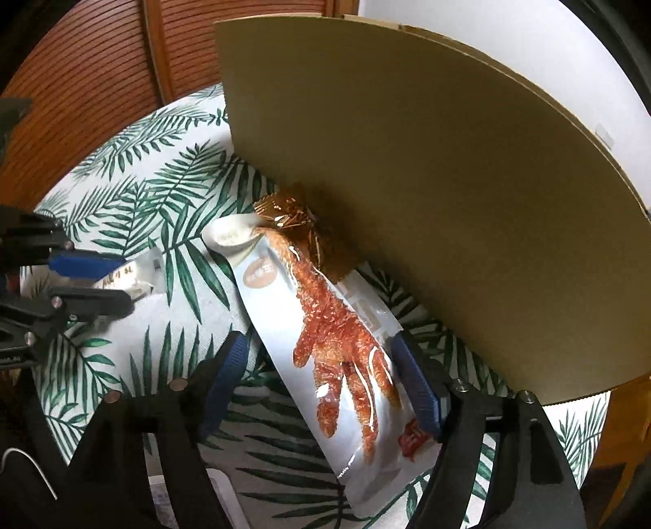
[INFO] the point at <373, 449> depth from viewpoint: 3.2 inches
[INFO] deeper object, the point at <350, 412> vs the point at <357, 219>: The point at <357, 219>
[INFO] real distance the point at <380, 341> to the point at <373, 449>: 1.9 inches
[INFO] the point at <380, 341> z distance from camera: 4.2 inches
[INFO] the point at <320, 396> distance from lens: 3.6 inches
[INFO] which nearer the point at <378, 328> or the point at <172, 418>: The point at <172, 418>
